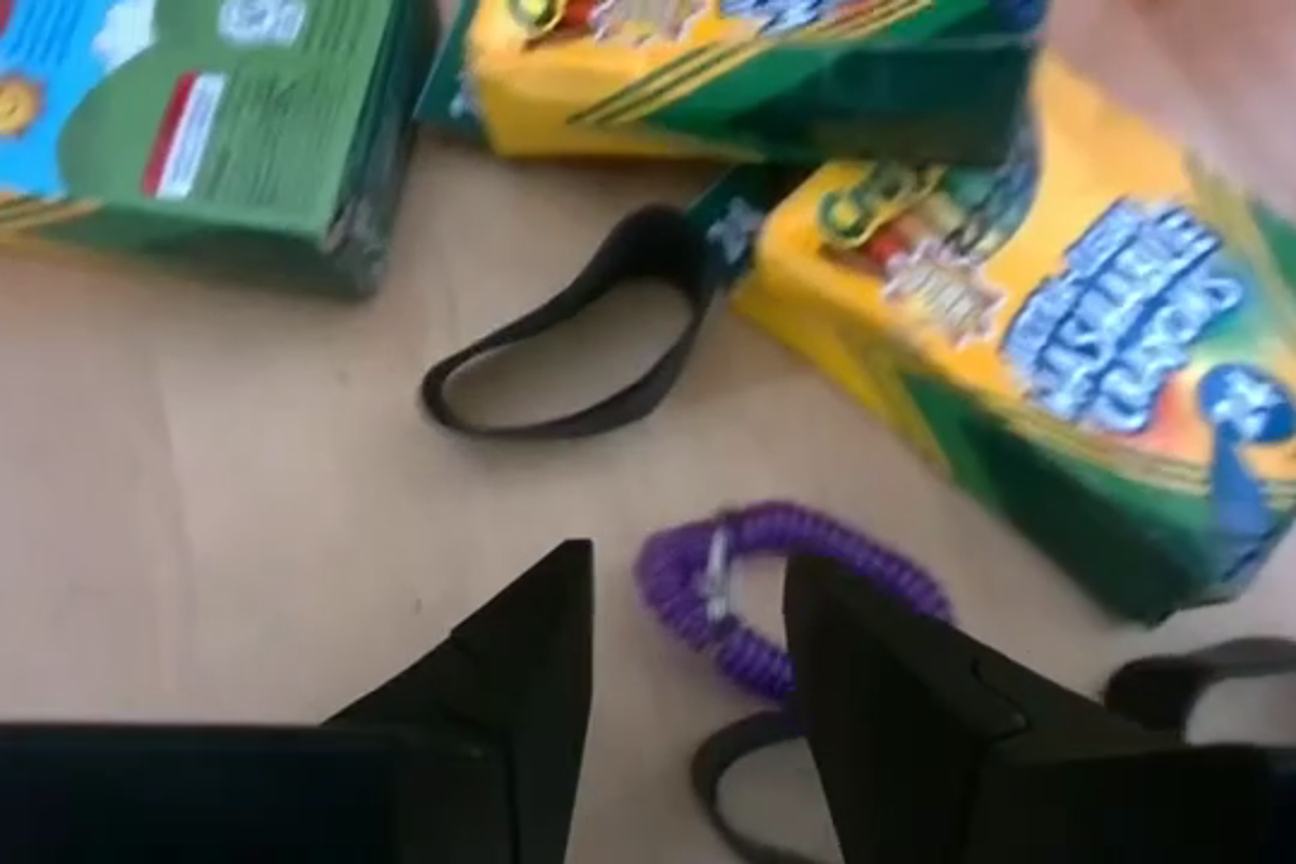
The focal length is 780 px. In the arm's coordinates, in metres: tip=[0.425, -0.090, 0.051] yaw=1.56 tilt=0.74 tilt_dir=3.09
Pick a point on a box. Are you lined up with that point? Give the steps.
Box: pixel (1098, 332)
Where the gripper would land if lowered straight down: (662, 613)
Error right in the picture ~ 0.076 m
Error up in the picture ~ 0.045 m
Picture right, in the arm's axes = (cos(yaw), sin(yaw)) = (cos(1.56), sin(1.56)) = (0.011, 1.000)
Picture up, in the arm's axes = (-sin(yaw), cos(yaw)) = (-1.000, 0.011)
Move = error right * picture right + error up * picture up = 0.076 * (0.011, 1.000) + 0.045 * (-1.000, 0.011) = (-0.044, 0.076) m
Goal = tip + move = (0.425, -0.090) + (-0.044, 0.076) = (0.381, -0.014) m
Length of the move = sqrt((-0.044)**2 + 0.076**2) = 0.088 m
Lined up (within 0.02 m)? 0.088 >= 0.02, so no
